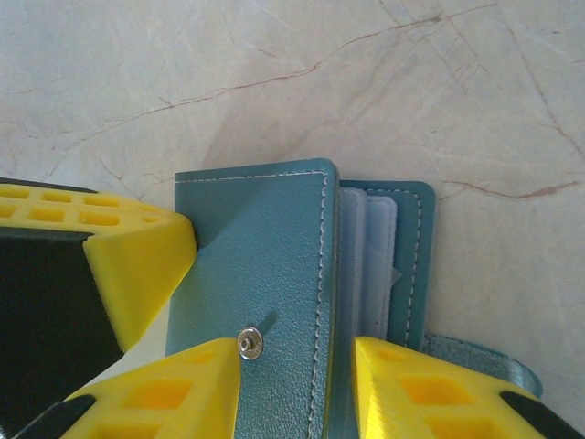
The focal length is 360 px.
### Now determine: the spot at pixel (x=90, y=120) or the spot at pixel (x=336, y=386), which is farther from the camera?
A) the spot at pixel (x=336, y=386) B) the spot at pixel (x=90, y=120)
B) the spot at pixel (x=90, y=120)

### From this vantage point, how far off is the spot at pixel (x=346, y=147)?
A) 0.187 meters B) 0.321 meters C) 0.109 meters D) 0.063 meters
C) 0.109 meters

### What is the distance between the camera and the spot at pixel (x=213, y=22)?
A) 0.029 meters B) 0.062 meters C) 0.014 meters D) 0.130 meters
D) 0.130 meters

